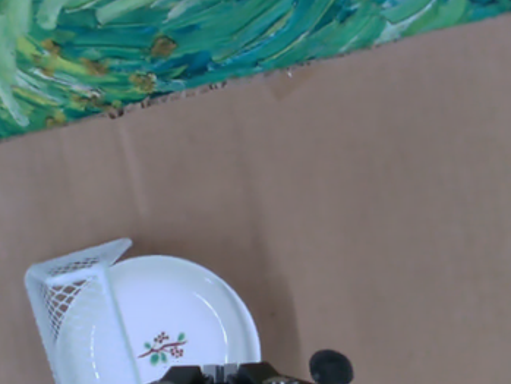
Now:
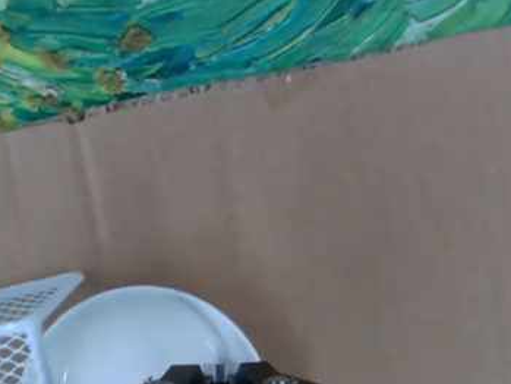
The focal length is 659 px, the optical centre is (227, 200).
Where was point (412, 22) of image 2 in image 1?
[387, 24]
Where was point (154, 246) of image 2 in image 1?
[184, 217]
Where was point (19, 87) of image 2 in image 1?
[68, 91]
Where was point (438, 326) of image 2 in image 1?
[420, 271]
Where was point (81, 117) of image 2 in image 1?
[120, 113]
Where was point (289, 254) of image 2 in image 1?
[296, 218]
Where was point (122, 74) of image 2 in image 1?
[152, 76]
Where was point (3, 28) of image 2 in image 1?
[54, 43]
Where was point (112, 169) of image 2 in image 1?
[147, 155]
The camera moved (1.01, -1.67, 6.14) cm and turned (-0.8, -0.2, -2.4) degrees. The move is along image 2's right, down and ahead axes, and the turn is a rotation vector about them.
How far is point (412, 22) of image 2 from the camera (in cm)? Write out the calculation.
In image 1: (387, 24)
Lens distortion: small
Without the rotation = (387, 24) rotated by (0.8, 0.2, 2.4) degrees = (398, 21)
Shift in x = 398 - 412 = -14 px
Pixels from centre = 398 - 227 = 171 px
Depth = (focal length · move right - pixels from centre · move ahead) / shift = (659 · 1.01 - 171 · 6.14) / (-14) = (665.59 - 1049.94) / (-14) = -384.35 / (-14) = 27.5 cm
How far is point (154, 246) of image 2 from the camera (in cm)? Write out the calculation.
In image 1: (184, 217)
Lens distortion: small
Without the rotation = (184, 217) rotated by (0.8, 0.2, 2.4) degrees = (186, 206)
Shift in y = 206 - 246 = -40 px
Pixels from centre = 206 - 200 = 6 px
Depth = (focal length · move down - pixels from centre · move ahead) / shift = (659 · (-1.67) - 6 · 6.14) / (-40) = (-1100.53 - 36.84) / (-40) = -1137.37 / (-40) = 28.4 cm
